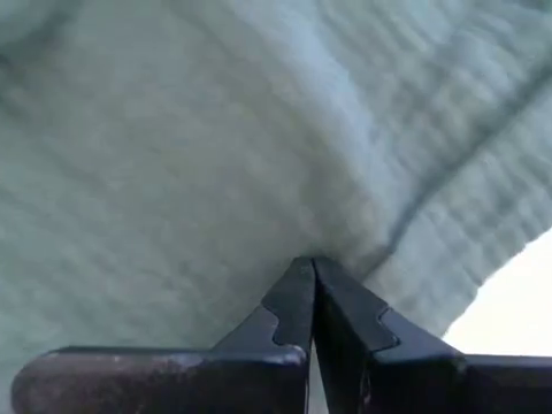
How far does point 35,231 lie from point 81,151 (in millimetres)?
25

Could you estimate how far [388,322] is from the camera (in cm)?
6.7

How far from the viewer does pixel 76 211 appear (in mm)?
97

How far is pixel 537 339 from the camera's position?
13.2 cm

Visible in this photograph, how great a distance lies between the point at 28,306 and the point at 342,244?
0.088m

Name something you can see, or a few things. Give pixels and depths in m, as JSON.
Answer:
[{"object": "cloth", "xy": [182, 148], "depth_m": 0.100}]

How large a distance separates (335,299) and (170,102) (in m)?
0.065

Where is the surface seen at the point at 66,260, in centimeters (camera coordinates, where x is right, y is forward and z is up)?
(-5.6, 9.7, -1.4)

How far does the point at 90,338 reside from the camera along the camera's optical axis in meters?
0.100

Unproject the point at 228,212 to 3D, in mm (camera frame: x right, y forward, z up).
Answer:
(-13, 104, -1)

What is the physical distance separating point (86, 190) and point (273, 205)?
5.0cm

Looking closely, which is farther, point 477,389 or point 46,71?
point 46,71

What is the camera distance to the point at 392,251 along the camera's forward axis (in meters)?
0.110

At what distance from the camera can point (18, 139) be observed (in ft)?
0.313

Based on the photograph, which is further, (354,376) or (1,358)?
(1,358)

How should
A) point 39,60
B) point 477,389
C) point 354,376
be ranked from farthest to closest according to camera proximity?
point 39,60, point 354,376, point 477,389

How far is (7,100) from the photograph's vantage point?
0.310 feet

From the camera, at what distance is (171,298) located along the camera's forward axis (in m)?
0.103
